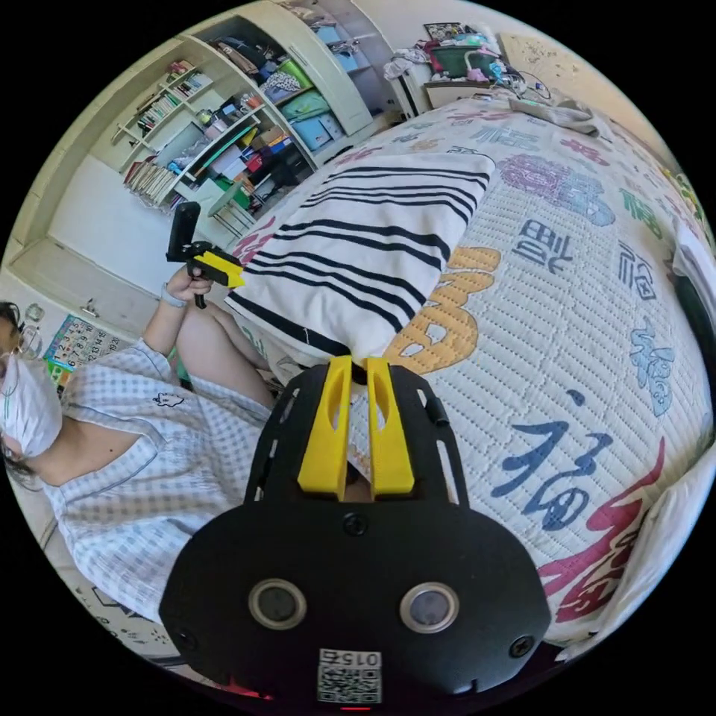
Who is nearer to the camera, the point at [473, 282] or the point at [391, 222]? The point at [473, 282]
If you stretched a string from the point at [391, 222] straight to the shirt at [372, 231], how long would it be? 2.5 cm
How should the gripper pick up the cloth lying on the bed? Pinch an edge gently, then lift slowly.
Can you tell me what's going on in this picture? A fisheye view shows a person in a face mask holding a gripper with yellow jaws beside a bed with a striped cloth laid on it, while another yellow-jawed gripper is in the foreground and cluttered shelves stand behind.
Can you tell if the shirt at [372, 231] is more than 30 cm away from the camera? Yes or no? No
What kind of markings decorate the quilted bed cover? It is decorated with large Chinese-style characters in several colours, such as blue, orange and red.
